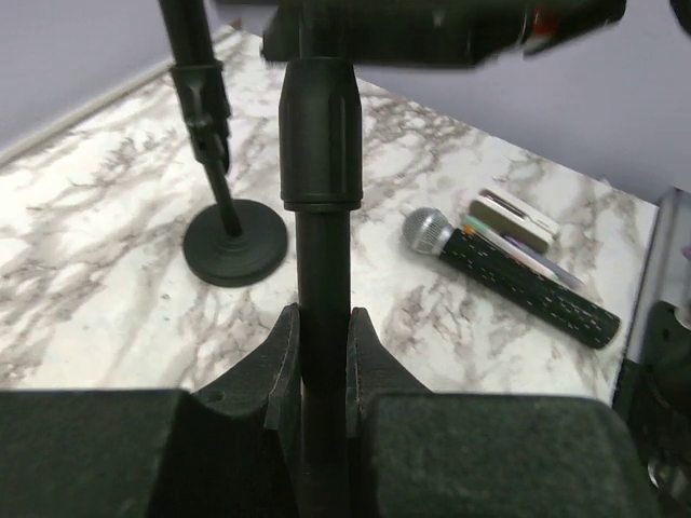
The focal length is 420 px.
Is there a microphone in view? Yes, there is.
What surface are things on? They are on a white marble-patterned surface.
Which one's further back, the point at (361, 37) or the stand @ (321, 131)? the point at (361, 37)
Is the point at (514, 489) at a shallower depth than the point at (404, 172)? yes
Between the point at (395, 281) and the point at (339, 360), which is nearer the lens? the point at (339, 360)
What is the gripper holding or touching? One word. Pole
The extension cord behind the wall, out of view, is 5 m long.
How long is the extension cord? The extension cord is 5 m long.
